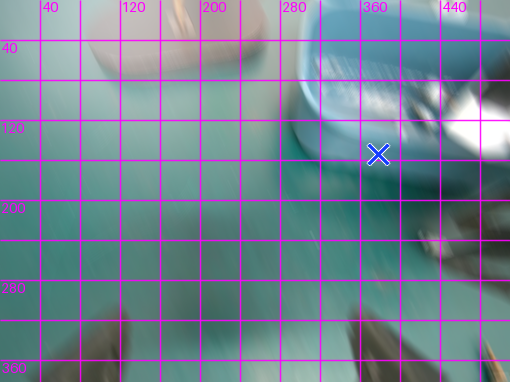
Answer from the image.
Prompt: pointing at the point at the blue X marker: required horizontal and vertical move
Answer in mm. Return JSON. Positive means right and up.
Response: {"right_mm": 116, "up_mm": 28}

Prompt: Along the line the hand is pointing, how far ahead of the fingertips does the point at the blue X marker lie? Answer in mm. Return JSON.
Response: {"answer_mm": 125}

